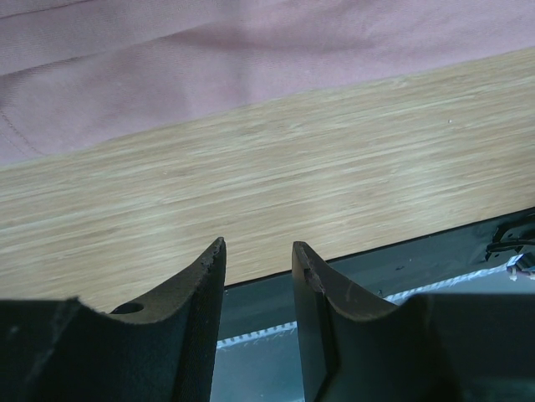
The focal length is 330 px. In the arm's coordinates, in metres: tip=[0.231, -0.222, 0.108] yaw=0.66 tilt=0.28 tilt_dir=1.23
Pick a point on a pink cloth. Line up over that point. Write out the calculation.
Pink cloth: at (95, 71)
Where the gripper would land: (227, 135)
Error right in the image ≈ -0.067 m
Error up in the image ≈ 0.049 m
Image right, in the arm's axes = (cos(yaw), sin(yaw)) = (cos(0.66), sin(0.66)) = (0.790, 0.613)
Image up, in the arm's axes = (-sin(yaw), cos(yaw)) = (-0.613, 0.790)
Move = error right × image right + error up × image up = -0.067 × (0.790, 0.613) + 0.049 × (-0.613, 0.790) = (-0.083, -0.002) m
Target = tip + move = (0.231, -0.222) + (-0.083, -0.002) = (0.148, -0.224) m
Length of the move = √((-0.083)² + (-0.002)²) = 0.083 m
Lined up already (within 0.02 m)? 0.083 ≥ 0.02, so no
